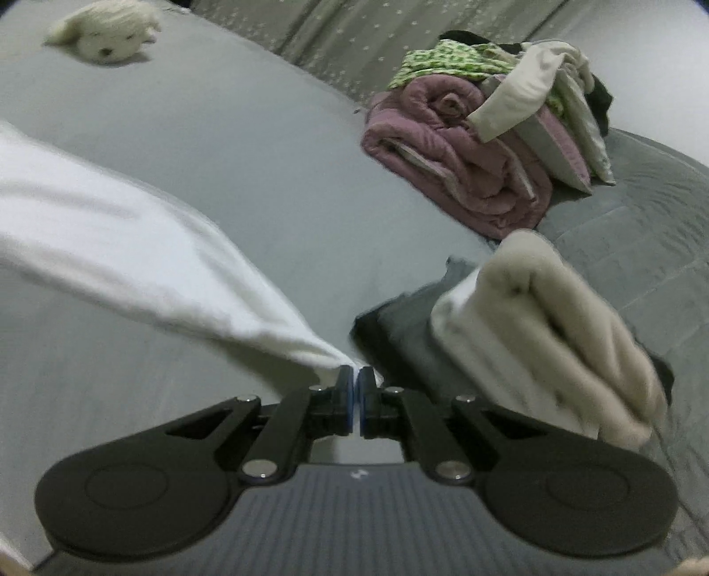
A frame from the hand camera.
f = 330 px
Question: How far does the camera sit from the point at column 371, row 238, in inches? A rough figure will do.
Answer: 17in from the camera.

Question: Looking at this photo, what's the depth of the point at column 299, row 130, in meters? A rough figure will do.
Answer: Depth: 0.55m.

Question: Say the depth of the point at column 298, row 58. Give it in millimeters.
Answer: Maybe 1818mm.

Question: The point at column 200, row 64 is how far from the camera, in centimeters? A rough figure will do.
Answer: 51cm.

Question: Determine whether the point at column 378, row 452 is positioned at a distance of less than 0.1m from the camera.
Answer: No.

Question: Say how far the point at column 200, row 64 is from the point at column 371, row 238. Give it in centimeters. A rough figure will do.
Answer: It comes to 55cm.

